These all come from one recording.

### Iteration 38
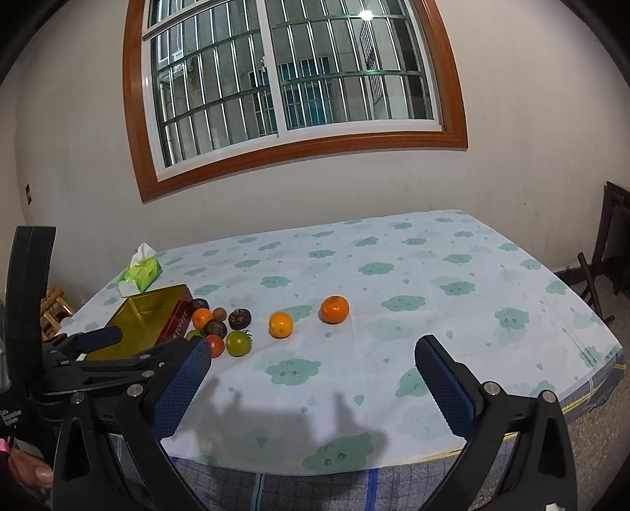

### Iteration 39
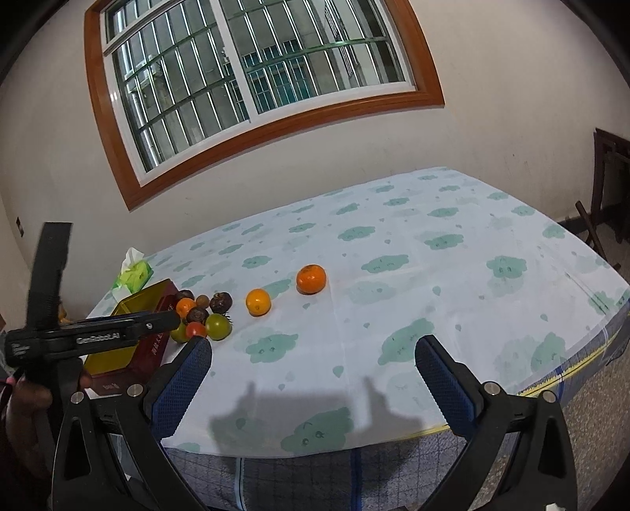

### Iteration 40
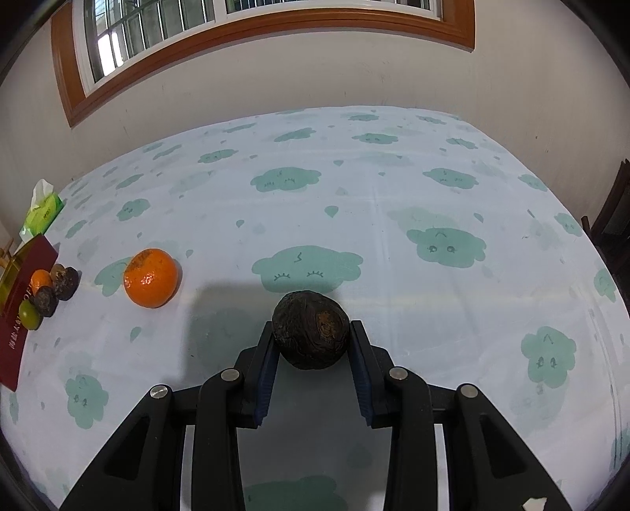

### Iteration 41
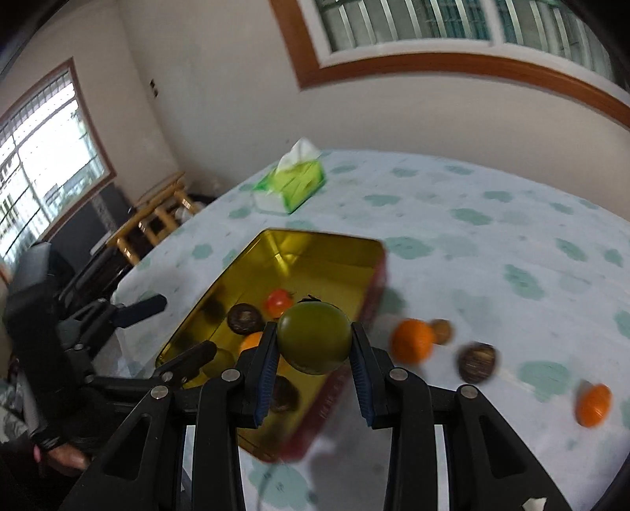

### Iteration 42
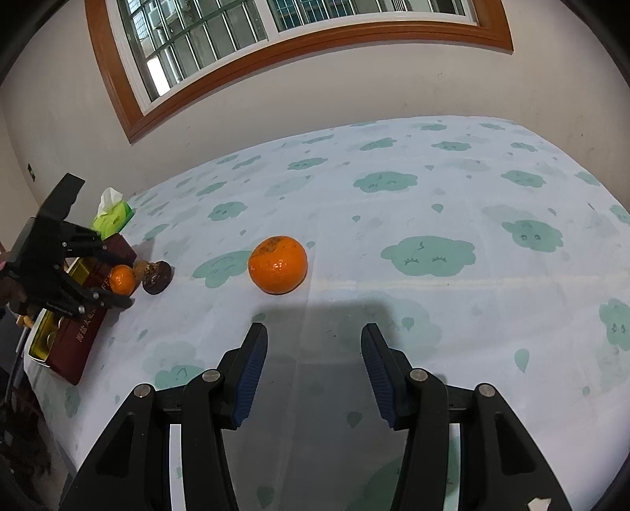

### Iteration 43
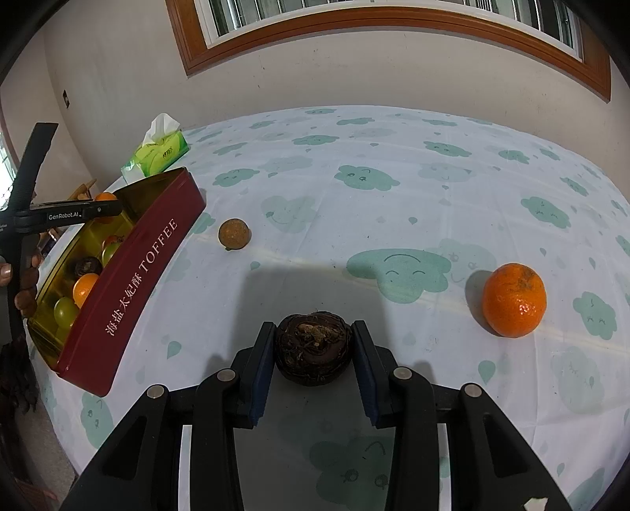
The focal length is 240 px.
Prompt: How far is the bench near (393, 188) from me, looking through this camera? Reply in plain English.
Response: I'd estimate 208mm.

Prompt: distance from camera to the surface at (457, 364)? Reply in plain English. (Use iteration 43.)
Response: Somewhere near 103mm.

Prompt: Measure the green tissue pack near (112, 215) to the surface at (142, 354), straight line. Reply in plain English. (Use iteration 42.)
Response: Approximately 494mm.

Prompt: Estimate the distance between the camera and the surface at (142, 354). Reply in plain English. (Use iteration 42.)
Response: Roughly 165mm.

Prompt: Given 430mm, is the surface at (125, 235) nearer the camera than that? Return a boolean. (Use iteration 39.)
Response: False

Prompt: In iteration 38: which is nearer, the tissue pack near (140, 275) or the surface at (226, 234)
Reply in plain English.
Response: That would be the tissue pack near (140, 275).

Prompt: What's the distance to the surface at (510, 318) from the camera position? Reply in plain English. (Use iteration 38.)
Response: About 272mm.

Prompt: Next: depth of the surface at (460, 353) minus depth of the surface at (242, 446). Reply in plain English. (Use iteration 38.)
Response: It's 59mm farther away.

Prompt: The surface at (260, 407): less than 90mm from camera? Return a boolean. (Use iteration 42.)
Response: False

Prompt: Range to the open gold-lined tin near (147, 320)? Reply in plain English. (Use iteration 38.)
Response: 422mm from the camera.

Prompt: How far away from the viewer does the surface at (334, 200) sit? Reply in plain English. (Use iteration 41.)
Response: The depth is 438mm.

